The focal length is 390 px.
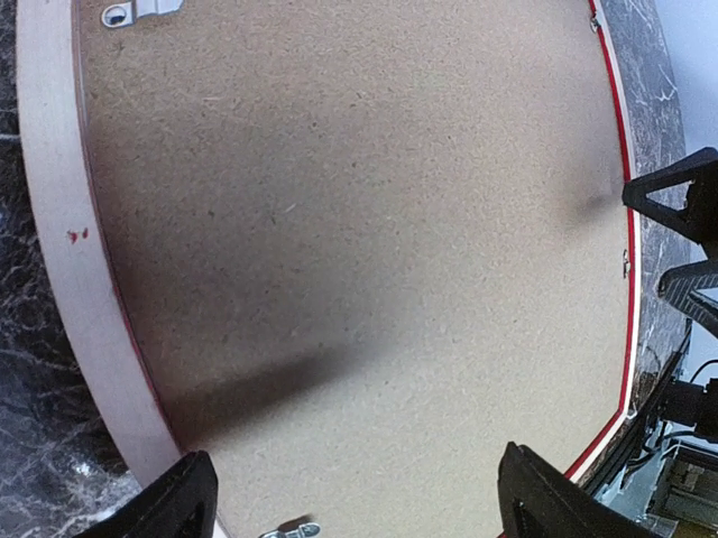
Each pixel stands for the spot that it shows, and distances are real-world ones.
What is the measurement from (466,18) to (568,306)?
0.160 metres

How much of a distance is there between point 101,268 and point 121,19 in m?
0.068

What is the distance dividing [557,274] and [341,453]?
5.54 inches

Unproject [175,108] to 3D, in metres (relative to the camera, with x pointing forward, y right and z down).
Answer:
(0.088, -0.046, -0.043)

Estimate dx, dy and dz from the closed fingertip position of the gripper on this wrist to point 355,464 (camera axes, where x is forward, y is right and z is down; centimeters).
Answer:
(3.7, 0.0, 1.7)

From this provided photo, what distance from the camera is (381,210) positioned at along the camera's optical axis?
4.81 inches

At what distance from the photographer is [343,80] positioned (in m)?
0.111

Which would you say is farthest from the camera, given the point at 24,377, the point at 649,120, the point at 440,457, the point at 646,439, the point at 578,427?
the point at 646,439

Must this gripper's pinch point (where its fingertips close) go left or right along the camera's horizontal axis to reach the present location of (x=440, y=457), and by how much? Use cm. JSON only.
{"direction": "right", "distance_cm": 3.7}

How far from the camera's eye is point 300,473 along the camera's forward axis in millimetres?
118

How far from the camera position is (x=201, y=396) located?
0.327 feet

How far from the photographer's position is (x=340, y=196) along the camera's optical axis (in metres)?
0.114

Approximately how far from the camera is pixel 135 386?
0.087 meters

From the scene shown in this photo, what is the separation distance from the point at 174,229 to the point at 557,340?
196mm

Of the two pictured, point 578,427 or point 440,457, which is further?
point 578,427

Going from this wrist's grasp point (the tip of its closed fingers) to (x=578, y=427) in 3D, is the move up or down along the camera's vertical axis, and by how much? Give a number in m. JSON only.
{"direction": "down", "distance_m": 0.062}

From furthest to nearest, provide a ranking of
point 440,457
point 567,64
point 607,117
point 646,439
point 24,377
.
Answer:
1. point 646,439
2. point 607,117
3. point 567,64
4. point 440,457
5. point 24,377

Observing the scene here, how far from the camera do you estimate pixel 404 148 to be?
124mm

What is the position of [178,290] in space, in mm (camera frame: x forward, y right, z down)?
(94, -45, 5)

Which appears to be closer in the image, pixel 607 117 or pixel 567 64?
pixel 567 64

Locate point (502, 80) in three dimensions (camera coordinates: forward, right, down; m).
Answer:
(0.148, 0.068, -0.085)

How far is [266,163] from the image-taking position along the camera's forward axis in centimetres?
10.2

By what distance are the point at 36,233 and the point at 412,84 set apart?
12.9cm

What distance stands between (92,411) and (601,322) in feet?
0.945

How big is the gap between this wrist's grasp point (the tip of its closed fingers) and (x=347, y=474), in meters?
0.041

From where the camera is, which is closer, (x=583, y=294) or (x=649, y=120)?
(x=583, y=294)

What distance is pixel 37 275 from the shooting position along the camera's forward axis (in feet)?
0.274
